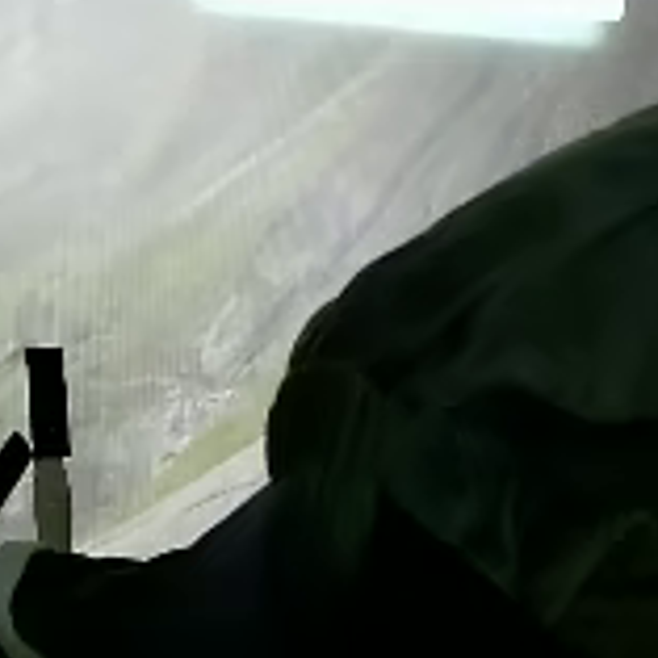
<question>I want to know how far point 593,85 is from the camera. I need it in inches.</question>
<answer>About 16.5 in</answer>
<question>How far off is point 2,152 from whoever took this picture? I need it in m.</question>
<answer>About 0.354 m</answer>
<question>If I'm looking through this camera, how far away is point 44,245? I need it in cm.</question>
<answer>About 35.8 cm</answer>
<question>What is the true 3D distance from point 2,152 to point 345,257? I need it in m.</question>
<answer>About 0.132 m</answer>
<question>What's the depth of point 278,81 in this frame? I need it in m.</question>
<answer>About 0.382 m</answer>
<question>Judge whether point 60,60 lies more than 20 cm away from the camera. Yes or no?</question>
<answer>Yes</answer>
